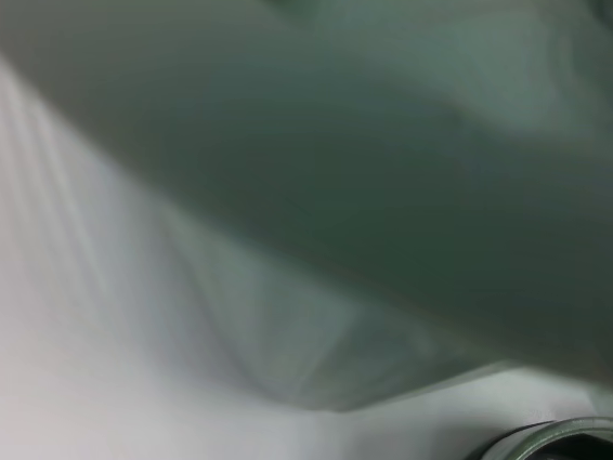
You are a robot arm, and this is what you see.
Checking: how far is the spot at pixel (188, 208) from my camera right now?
224 millimeters.

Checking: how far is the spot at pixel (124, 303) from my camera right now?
213 millimeters.

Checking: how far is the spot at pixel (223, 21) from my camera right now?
249 millimeters.

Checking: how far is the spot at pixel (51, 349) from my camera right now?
205 millimeters.

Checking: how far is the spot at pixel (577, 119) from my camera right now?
255 millimeters.

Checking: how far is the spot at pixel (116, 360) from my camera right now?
206 millimeters.

